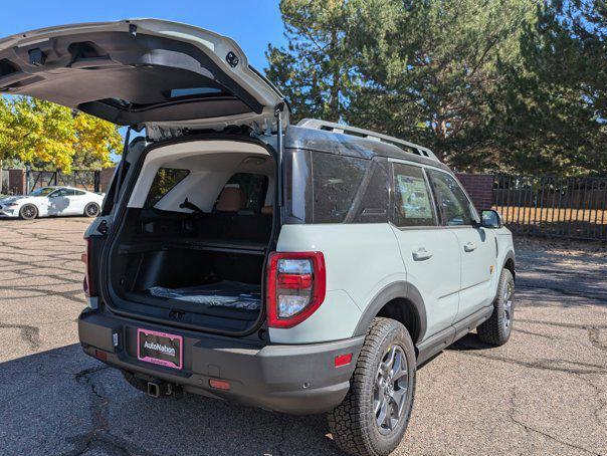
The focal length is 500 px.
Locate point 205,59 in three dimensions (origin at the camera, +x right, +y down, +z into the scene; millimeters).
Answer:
(-491, -844, 2526)

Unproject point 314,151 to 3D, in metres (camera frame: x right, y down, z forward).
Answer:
(0.06, -0.43, 2.79)

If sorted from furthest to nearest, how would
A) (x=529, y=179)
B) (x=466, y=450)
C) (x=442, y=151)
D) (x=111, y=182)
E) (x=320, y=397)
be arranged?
(x=442, y=151), (x=529, y=179), (x=111, y=182), (x=466, y=450), (x=320, y=397)

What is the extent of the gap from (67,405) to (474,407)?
2.90m

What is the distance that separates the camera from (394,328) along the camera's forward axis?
2.92m

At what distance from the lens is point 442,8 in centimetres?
1877

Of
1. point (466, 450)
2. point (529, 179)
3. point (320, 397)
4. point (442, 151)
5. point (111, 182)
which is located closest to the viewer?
point (320, 397)

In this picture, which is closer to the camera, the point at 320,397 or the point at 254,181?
the point at 320,397

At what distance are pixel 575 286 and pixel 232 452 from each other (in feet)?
24.8

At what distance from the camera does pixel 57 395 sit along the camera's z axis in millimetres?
3700

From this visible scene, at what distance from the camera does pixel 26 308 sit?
611cm

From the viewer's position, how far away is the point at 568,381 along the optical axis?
4.12 m

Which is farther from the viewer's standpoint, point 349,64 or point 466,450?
point 349,64

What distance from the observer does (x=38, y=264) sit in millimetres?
9344

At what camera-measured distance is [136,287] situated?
354cm

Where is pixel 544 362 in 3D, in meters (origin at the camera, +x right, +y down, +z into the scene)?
(2.21, 1.23, 4.58)

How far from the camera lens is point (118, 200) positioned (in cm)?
347

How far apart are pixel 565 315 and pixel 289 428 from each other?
4.63 meters

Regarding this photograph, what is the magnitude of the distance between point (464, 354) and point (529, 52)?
1254 cm

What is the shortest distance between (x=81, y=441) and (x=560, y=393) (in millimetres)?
3439

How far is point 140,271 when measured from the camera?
141 inches

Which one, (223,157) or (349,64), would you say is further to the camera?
(349,64)

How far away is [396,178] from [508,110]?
14.0 m
